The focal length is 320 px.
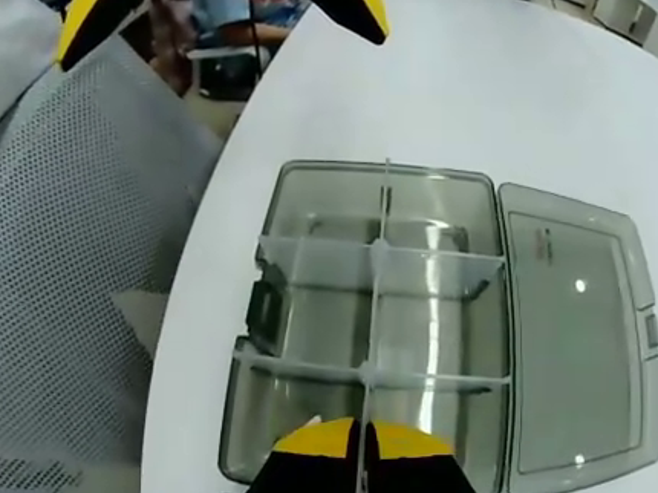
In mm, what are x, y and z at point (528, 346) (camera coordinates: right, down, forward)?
(95, 47, 129)

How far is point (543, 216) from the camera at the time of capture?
16.0 cm

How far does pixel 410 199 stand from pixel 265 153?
0.418 ft

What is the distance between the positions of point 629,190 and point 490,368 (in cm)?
23.4

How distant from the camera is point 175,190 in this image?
0.231 metres

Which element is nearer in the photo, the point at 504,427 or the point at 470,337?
the point at 504,427

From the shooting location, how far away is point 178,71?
859mm

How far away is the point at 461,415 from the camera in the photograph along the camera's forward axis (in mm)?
138

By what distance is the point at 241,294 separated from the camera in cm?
19.0

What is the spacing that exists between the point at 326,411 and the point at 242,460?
0.055m

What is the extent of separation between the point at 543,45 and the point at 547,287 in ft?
1.382

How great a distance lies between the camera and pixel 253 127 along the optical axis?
0.268 metres

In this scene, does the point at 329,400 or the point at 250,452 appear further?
the point at 329,400

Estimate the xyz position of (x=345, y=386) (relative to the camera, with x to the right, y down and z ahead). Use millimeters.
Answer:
(7, 72, 155)

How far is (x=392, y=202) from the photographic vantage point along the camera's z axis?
186mm

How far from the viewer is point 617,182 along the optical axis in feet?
0.654

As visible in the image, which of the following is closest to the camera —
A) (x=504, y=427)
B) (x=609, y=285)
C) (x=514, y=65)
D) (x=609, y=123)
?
(x=504, y=427)

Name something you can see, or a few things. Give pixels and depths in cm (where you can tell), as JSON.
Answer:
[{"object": "box", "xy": [239, 406], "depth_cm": 12.0}, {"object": "lengthwise divider", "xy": [375, 314]}, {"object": "short clear divider", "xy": [366, 400]}]
